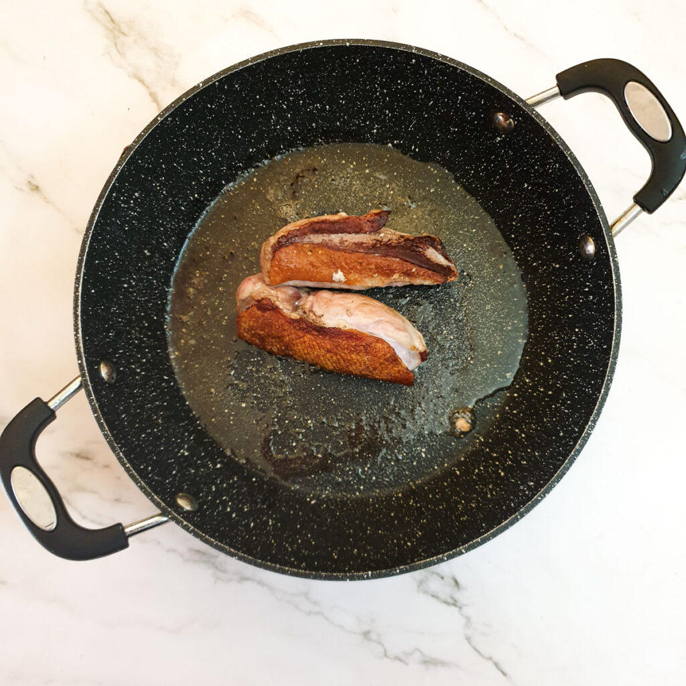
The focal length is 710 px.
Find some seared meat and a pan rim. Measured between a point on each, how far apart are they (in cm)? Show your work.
Seared meat: pixel (353, 254), depth: about 40.9 cm
Pan rim: pixel (410, 565), depth: about 38.2 cm
Difference across the image: about 17.4 cm
Depth difference = 40.9 - 38.2 = 2.7 cm
Distance = sqrt(difference across the image^2 + depth difference^2) = sqrt(17.4^2 + 2.7^2) = 17.6 cm
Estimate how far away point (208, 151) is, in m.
0.433
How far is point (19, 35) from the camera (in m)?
0.442
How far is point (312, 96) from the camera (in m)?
0.433
